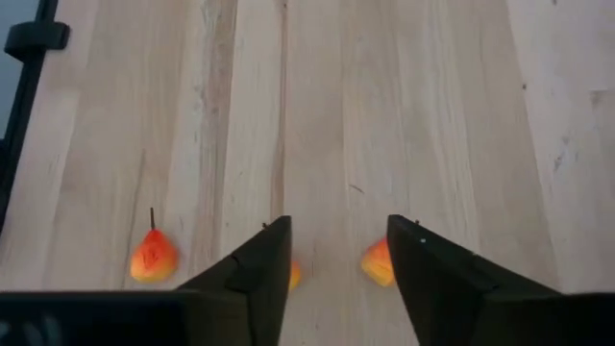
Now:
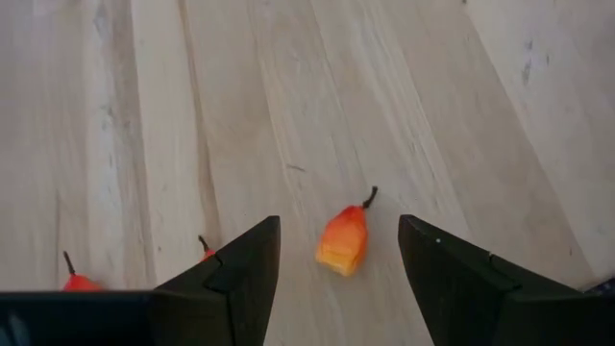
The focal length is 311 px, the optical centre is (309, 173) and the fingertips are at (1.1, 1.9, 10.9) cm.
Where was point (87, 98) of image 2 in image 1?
[183, 76]
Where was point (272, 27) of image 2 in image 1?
[360, 61]
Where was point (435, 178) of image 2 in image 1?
[467, 226]
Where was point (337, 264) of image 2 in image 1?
[383, 277]
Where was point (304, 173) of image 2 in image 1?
[362, 194]
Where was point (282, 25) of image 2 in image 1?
[368, 62]
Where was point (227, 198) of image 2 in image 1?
[293, 198]
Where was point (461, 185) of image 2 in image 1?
[485, 236]
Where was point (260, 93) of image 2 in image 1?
[339, 118]
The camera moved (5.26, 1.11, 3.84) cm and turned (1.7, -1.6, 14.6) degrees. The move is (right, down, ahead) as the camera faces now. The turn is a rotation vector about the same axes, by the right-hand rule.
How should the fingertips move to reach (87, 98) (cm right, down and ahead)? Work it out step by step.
In image 1: (183, 76)
Lens distortion: small
With the camera's turn undone = (183, 76) rotated by (-1.7, 1.6, -14.6) degrees = (175, 120)
Disparity in x = 175 − 87 = 88 px
Pixels from centre = 175 − 309 = -134 px
Depth = (focal length × move right − pixels from centre × move ahead) / disparity = (311 × 5.26 − (-134) × 3.84) / 88 = (1635.86 − (-514.56)) / 88 = 2150.42 / 88 = 24.4 cm
Right of the camera ≈ -17.6 cm
Down from the camera ≈ -6.0 cm
From the fingertips = (right, down, depth) − fingertips = (-17.6, -6.0, 24.4) − (1.1, 1.9, 10.9) = (-18.7, -7.9, 13.5) cm
Between the fingers? no
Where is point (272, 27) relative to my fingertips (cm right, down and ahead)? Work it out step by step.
In image 1: (360, 61)
Lens distortion: small
With the camera's turn undone = (360, 61) rotated by (-1.7, 1.6, -14.6) degrees = (340, 61)
Disparity in x = 340 − 272 = 68 px
Pixels from centre = 340 − 309 = 31 px
Depth = (focal length × move right − pixels from centre × move ahead) / disparity = (311 × 5.26 − 31 × 3.84) / 68 = (1635.86 − 119.04) / 68 = 1516.82 / 68 = 22.3 cm
Right of the camera = (x − centre x) × depth / focal length = (272 − 309) × 22.3 / 311 = -2.7 cm
Down from the camera = (y − centre y) × depth / focal length = (27 − 173) × 22.3 / 311 = -10.5 cm
From the fingertips = (right, down, depth) − fingertips = (-2.7, -10.5, 22.3) − (1.1, 1.9, 10.9) = (-3.8, -12.4, 11.4) cm
Between the fingers? no
